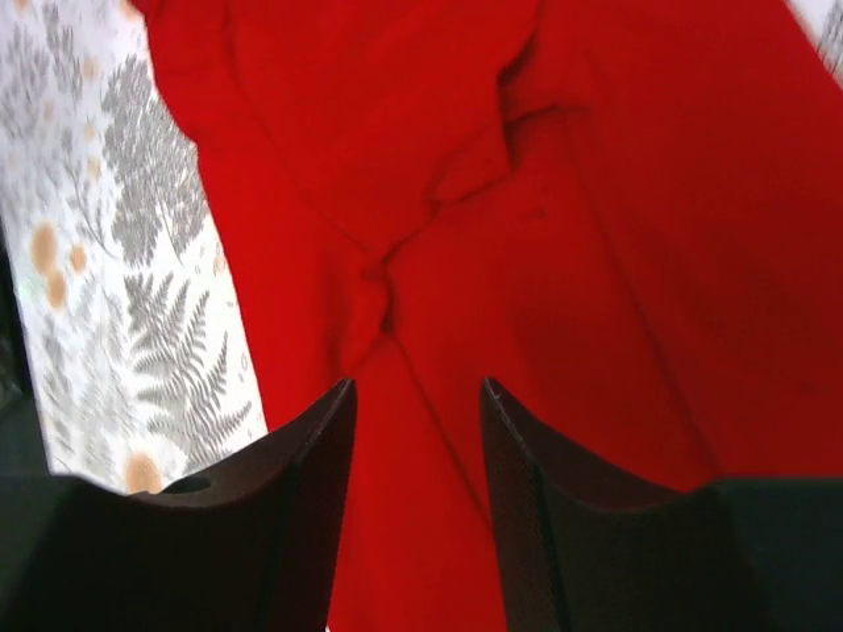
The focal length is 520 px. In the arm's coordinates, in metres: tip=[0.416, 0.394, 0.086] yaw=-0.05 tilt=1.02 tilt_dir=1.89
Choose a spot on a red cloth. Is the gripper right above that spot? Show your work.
Red cloth: pixel (572, 200)
Where the gripper would land: (501, 377)
Offset right in the image ≈ 0.029 m
Offset up in the image ≈ 0.066 m
Image right, in the arm's axes = (cos(yaw), sin(yaw)) = (cos(-0.05), sin(-0.05)) = (0.999, -0.050)
Image up, in the arm's axes = (-sin(yaw), cos(yaw)) = (0.050, 0.999)
Move = offset right * image right + offset up * image up = 0.029 * (0.999, -0.050) + 0.066 * (0.050, 0.999) = (0.032, 0.064) m
Goal = tip + move = (0.416, 0.394) + (0.032, 0.064) = (0.448, 0.458) m
Distance to move = sqrt(0.032^2 + 0.064^2) = 0.072 m
Lined up (within 0.02 m)? 0.072 >= 0.02, so no
